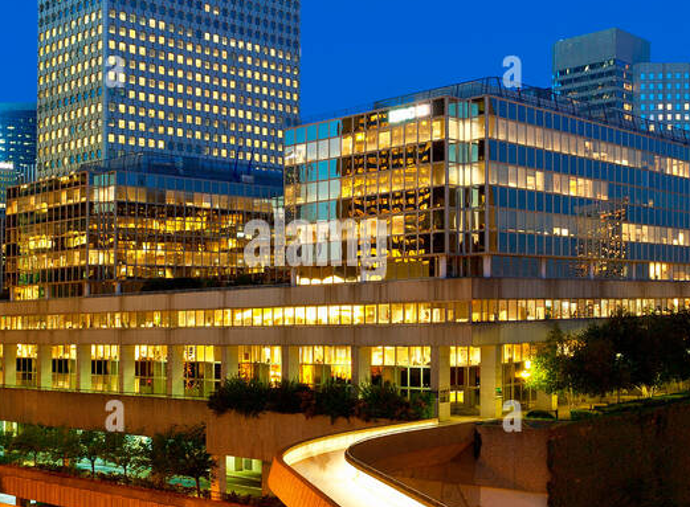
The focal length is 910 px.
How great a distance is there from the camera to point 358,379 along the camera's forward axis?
5337 cm

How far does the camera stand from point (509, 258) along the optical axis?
79.1 meters

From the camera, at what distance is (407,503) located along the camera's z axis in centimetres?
2579

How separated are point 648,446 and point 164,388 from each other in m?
32.9

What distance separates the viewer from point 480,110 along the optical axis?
259 ft

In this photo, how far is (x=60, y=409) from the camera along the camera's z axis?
57.7 m

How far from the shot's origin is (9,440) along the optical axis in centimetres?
5402

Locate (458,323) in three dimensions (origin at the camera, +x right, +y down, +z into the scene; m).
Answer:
(6.36, 3.98, 51.25)

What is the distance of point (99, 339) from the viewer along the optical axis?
67.0m

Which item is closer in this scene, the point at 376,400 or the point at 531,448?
the point at 531,448

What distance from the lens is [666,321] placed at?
52.5 meters

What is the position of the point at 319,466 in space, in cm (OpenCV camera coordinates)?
(-86, 714, 3003)

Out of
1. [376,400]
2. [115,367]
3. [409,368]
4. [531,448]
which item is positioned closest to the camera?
[531,448]

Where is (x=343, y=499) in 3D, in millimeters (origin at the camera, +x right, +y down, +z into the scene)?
(-52, 6895, 25088)

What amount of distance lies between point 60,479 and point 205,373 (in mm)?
17779

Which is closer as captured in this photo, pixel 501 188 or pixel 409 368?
pixel 409 368

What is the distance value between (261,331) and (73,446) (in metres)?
14.1

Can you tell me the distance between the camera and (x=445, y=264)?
79.3 meters

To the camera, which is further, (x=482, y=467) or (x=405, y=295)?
(x=405, y=295)

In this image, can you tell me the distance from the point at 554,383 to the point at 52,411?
105 ft

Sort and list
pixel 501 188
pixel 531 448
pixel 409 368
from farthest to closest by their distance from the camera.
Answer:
pixel 501 188
pixel 409 368
pixel 531 448

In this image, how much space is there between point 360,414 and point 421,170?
40.0 metres

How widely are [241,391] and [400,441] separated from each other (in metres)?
15.4
